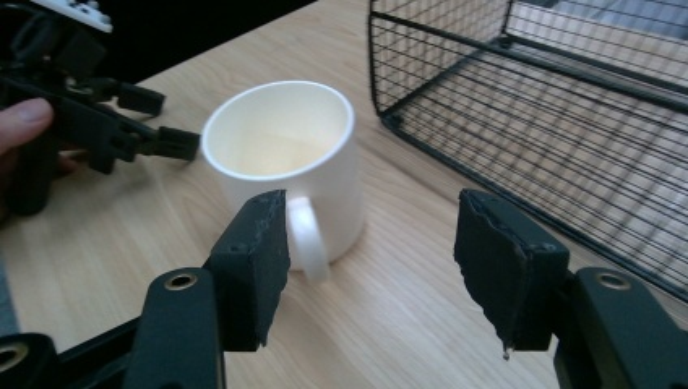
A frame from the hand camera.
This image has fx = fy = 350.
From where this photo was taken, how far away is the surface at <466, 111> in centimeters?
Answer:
Around 31.4 centimetres
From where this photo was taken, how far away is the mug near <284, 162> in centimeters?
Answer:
Around 24.2 centimetres
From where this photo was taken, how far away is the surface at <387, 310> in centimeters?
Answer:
Around 20.8 centimetres
